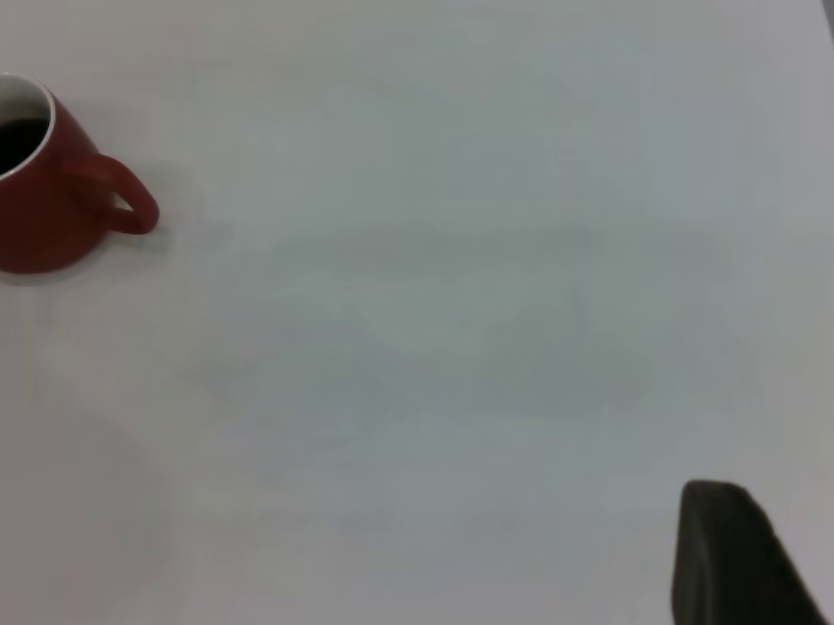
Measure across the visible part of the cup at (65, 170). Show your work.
Actual size ≈ 9.2 cm
Endpoints: (65, 108), (65, 266)
Size in pixels = 266 - 108 = 158 px
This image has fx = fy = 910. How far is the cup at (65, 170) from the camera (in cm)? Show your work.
Distance from the camera = focal length * actual size / size in pixels = 910 * 9.2 / 158 = 53.0 cm
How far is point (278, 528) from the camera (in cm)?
46.5
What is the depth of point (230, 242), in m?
0.546
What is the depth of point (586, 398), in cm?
50.0
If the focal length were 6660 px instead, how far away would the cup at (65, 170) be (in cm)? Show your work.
Distance from the camera = focal length * actual size / size in pixels = 6660 * 9.2 / 158 = 387.8 cm
